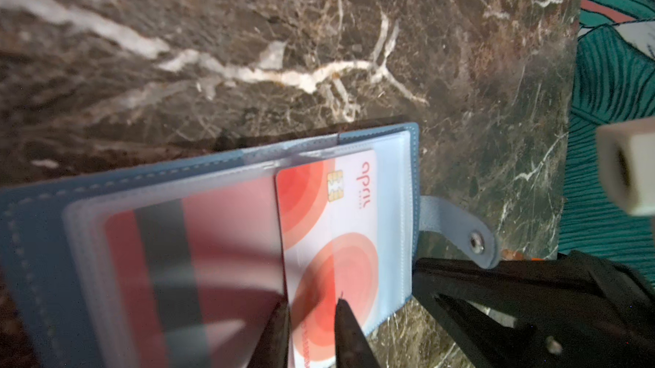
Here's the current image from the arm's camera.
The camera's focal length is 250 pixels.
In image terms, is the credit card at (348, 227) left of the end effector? No.
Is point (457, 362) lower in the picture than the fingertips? Yes.
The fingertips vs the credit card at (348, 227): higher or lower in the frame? In the frame, the fingertips appear lower than the credit card at (348, 227).
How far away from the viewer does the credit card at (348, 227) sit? I'd estimate 10.8 centimeters.
